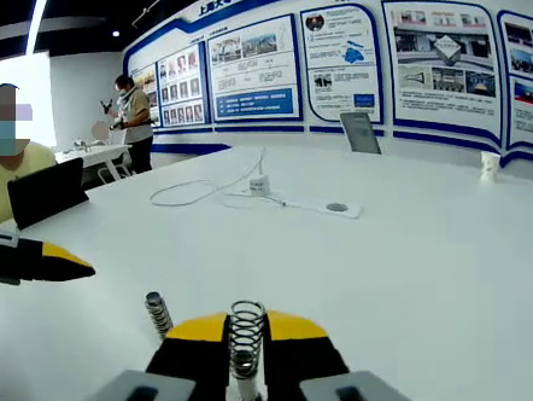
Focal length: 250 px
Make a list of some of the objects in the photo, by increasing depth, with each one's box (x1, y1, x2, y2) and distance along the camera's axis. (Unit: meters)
white power strip: [281, 196, 363, 219], 0.434 m
grey laptop: [7, 158, 88, 229], 0.496 m
white charger plug: [250, 174, 270, 197], 0.514 m
grey laptop: [340, 112, 381, 155], 1.253 m

